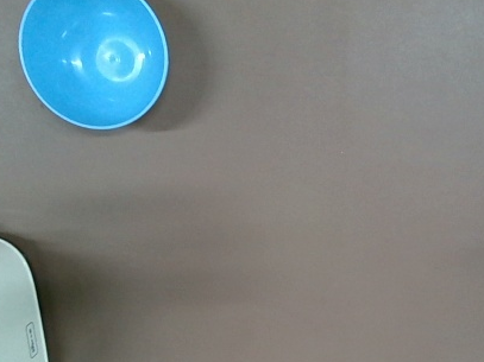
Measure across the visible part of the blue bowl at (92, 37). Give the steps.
True size ≈ 13.4 cm
Edges: (42, 101), (143, 1)
Size in pixels = √((143 − 42)² + (101 − 1)²) = 142 px
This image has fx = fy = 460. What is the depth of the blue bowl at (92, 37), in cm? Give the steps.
Depth = focal length × true size ÷ size in pixels = 460 × 13.4 ÷ 142 = 43.4 cm
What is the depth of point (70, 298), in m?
0.54
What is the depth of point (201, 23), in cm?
46.2
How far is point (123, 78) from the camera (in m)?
0.47
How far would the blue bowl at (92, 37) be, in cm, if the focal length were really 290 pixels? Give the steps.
Depth = focal length × true size ÷ size in pixels = 290 × 13.4 ÷ 142 = 27.4 cm
